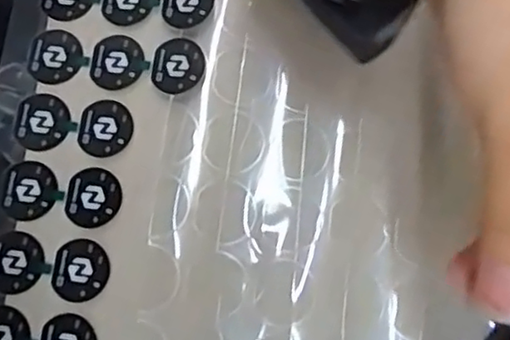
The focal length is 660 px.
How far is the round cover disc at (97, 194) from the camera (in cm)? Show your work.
Endpoints: (93, 167), (93, 228)
Actual size ≈ 2.5 cm
Apparent size = 228 - 167 = 61 px
Distance from the camera = focal length × actual size / apparent size = 660 × 2.5 / 61 = 27.0 cm
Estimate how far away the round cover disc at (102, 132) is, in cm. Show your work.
Endpoints: (105, 100), (105, 157)
Actual size ≈ 2.4 cm
Apparent size = 157 - 100 = 57 px
Distance from the camera = focal length × actual size / apparent size = 660 × 2.4 / 57 = 27.8 cm
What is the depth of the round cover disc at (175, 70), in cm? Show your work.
Endpoints: (178, 38), (178, 95)
Actual size ≈ 2.4 cm
Apparent size = 95 - 38 = 57 px
Distance from the camera = focal length × actual size / apparent size = 660 × 2.4 / 57 = 27.8 cm
